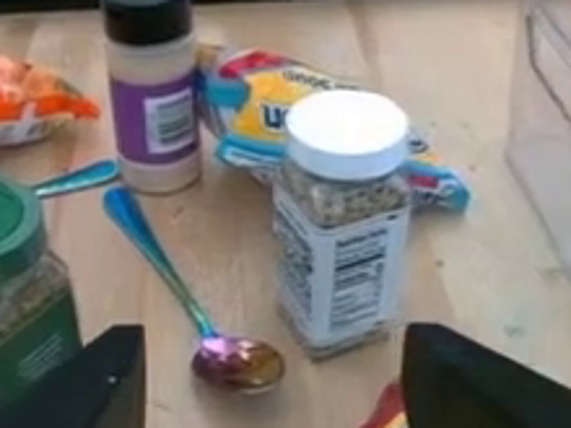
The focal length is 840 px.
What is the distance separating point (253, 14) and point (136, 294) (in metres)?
0.303

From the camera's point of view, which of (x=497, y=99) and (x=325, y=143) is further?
(x=497, y=99)

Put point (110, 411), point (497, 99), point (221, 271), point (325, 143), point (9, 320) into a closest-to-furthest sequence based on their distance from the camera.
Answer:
1. point (110, 411)
2. point (9, 320)
3. point (325, 143)
4. point (221, 271)
5. point (497, 99)

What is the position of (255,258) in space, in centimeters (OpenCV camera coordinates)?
(-1.6, 2.2, 41.3)

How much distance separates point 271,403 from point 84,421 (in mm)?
277

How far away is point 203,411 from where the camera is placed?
34.0cm

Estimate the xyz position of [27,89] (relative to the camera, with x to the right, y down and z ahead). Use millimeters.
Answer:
(-147, -70, 461)

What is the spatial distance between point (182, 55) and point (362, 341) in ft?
0.531

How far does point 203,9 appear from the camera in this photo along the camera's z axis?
2.067ft

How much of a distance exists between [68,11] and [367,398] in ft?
1.361

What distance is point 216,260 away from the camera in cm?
41.1

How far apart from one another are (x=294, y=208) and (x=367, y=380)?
82mm

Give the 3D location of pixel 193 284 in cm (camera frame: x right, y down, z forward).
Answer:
(-4.5, 3.3, 39.7)

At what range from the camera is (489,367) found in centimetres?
9.2

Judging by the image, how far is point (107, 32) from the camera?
402 mm

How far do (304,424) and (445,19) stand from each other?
1.231 feet

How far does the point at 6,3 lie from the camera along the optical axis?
0.622 metres

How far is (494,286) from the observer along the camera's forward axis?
402 mm

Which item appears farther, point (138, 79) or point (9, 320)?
point (138, 79)

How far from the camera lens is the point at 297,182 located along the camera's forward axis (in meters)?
0.320

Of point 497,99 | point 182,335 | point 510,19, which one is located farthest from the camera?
point 510,19

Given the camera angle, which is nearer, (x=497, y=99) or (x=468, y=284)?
(x=468, y=284)

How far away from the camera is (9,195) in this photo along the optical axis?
0.276 metres
